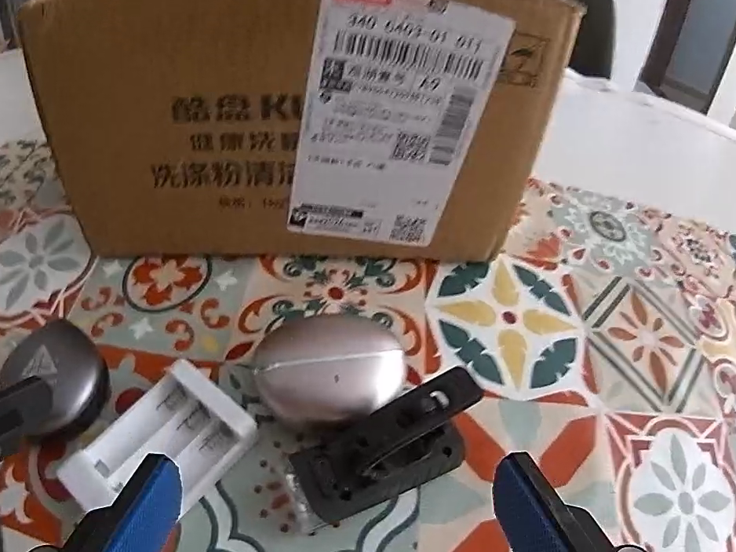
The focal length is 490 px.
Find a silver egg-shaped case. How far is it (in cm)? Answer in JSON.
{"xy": [325, 367], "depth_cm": 18.7}
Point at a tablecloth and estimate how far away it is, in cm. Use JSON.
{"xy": [683, 418], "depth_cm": 21.0}
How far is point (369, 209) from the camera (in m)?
0.232
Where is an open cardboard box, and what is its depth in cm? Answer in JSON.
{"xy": [297, 119], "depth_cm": 19.1}
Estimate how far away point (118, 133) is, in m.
0.192
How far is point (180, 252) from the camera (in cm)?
25.5
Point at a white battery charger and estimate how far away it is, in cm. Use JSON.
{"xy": [162, 437], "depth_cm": 18.7}
